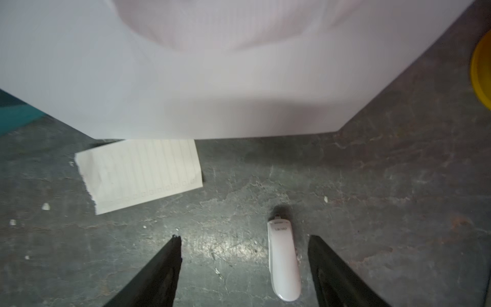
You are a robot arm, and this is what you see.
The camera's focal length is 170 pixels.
Camera-to-loose receipt range? Tell me briefly.
Approximately 19.8 centimeters.
Find how much the white bag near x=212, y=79 is above or below the end effector axis, per the wrist camera. Answer in a sentence.
Offset is 7.7 centimeters up.
How far across, left or right, is the stapler from the jaws? Tell me briefly.
3.6 centimeters right to line up with the stapler.
In this picture, the white bag is left of the gripper or right? Tell me briefly.
Left, as far as I can tell.
